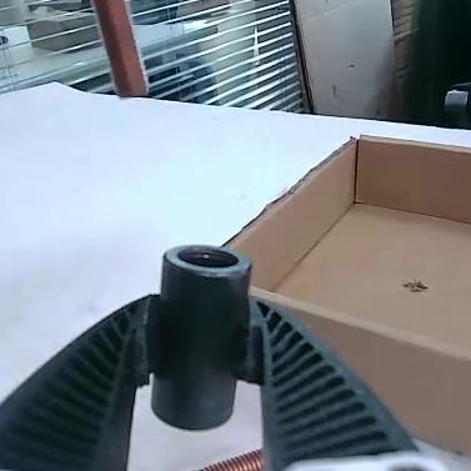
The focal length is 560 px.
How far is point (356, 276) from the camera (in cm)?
27.1
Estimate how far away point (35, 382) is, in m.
0.096
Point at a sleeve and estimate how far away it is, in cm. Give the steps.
Location: (201, 289)
Edges: (193, 430), (201, 245)
Size in pixels = √((201 − 193)² + (430 − 245)²) = 185 px
True size ≈ 3.9 cm
Depth = focal length × true size ÷ size in pixels = 560 × 3.9 ÷ 185 = 11.8 cm
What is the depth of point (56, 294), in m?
0.300
